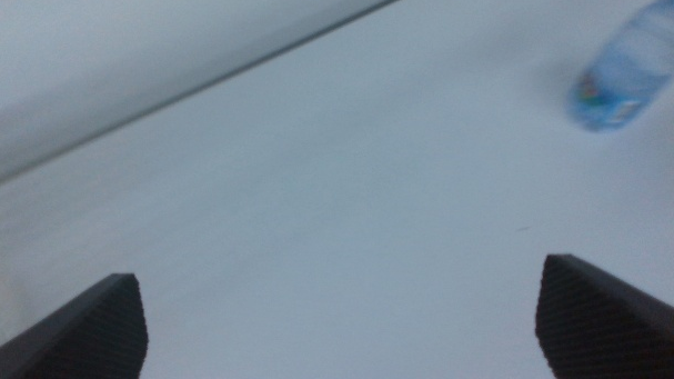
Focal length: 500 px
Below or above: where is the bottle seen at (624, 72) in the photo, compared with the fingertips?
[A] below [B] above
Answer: B
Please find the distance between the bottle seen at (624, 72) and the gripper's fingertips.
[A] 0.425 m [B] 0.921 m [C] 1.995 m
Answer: A
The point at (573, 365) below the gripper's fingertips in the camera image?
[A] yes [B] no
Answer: A
